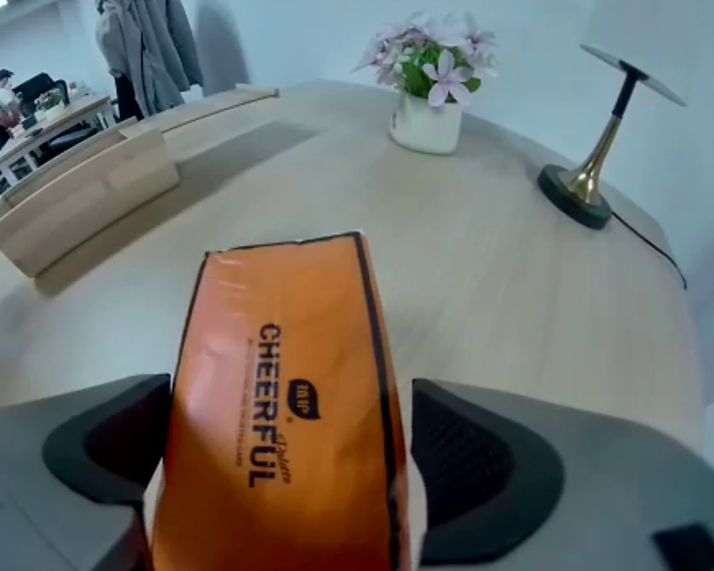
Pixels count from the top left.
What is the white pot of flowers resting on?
The flower pot is resting on the light wooden table.

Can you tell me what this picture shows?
A gripper holds an orange package marked "CHEERFUL" over a light wooden table with a pot of flowers, a lamp and a wooden box on it.

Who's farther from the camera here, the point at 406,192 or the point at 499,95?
point at 499,95

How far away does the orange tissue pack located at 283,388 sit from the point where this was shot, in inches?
3.8

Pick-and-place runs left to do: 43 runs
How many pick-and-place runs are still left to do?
43 runs

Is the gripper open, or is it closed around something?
The gripper is closed around an orange package with dark edges.

